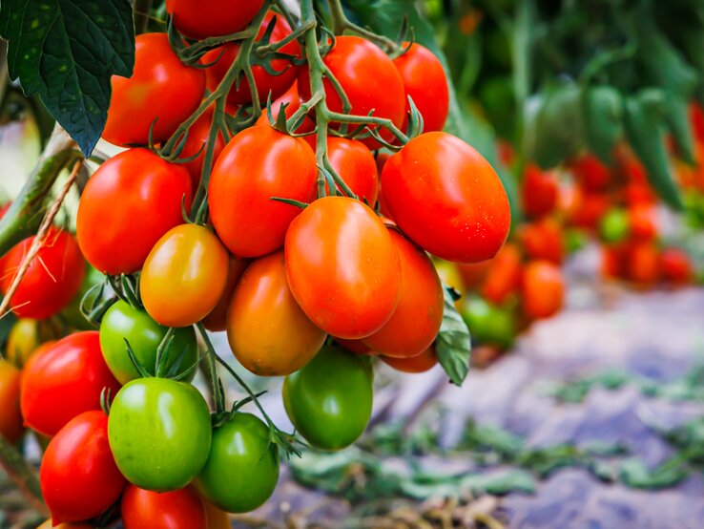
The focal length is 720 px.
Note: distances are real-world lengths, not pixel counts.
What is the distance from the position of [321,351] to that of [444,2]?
115 cm

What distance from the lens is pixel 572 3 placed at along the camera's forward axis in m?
1.55

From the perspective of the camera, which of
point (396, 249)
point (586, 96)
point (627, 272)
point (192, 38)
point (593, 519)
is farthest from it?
point (627, 272)

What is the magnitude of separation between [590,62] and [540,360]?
0.83 m

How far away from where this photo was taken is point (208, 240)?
0.48 metres

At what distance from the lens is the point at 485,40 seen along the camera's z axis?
1.56 m

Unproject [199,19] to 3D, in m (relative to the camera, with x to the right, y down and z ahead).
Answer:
(-0.11, -0.17, 0.51)

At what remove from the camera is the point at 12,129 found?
1954mm

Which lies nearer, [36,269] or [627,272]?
[36,269]

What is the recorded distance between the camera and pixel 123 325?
51 centimetres

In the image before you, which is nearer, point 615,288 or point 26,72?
point 26,72

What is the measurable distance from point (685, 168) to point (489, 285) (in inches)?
51.3

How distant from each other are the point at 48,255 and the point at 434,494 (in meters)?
0.69

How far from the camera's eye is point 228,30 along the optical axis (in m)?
0.52

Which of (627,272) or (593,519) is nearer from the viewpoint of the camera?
(593,519)

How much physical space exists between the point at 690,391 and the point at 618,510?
611 millimetres

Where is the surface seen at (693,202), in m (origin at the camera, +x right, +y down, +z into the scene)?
(1.40, -0.25, 2.96)

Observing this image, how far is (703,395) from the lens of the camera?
1.57 meters

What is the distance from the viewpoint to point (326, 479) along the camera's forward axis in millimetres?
1168

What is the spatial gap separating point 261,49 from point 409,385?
1.19 metres

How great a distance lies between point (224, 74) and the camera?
554 mm

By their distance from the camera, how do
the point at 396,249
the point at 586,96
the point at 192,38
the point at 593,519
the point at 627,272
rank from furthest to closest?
the point at 627,272
the point at 586,96
the point at 593,519
the point at 192,38
the point at 396,249

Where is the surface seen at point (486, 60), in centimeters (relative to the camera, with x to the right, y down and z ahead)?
(29, -44, 157)
